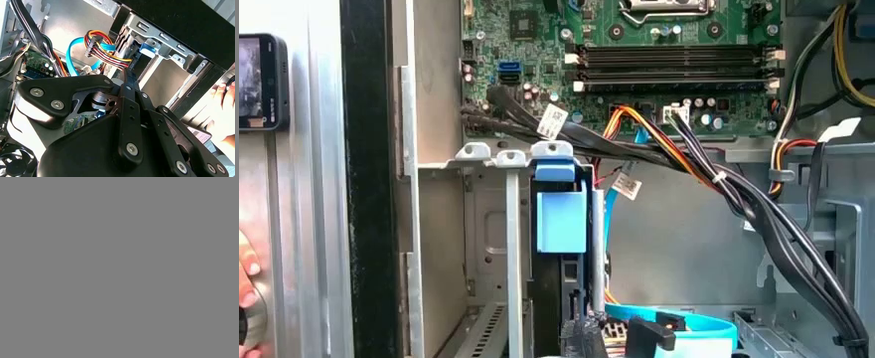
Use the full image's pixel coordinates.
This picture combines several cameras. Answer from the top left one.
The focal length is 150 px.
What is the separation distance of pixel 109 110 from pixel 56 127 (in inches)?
1.98

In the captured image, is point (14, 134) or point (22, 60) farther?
point (22, 60)

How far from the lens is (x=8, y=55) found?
225 mm

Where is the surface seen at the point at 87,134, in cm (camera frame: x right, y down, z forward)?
(-1.4, 2.2, 6.9)

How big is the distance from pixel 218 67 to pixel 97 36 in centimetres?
13.2

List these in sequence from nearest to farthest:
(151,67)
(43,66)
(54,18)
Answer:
(151,67) → (54,18) → (43,66)

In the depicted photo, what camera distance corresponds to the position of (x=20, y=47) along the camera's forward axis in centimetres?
25.5

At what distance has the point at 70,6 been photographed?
0.883ft

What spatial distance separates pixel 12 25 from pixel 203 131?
54.6cm

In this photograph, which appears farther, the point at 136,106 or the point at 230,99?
the point at 230,99

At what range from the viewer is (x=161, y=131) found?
8.4 cm

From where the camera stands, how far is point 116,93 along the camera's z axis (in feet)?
0.394

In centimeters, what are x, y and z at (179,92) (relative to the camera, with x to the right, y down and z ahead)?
(7.5, 0.6, 17.3)

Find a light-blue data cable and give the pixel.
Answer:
[68,56]

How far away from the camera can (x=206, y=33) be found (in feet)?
0.439

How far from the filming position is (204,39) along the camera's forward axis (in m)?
0.136

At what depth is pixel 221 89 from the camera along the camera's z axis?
0.350 metres

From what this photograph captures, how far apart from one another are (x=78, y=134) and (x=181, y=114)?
14.9cm
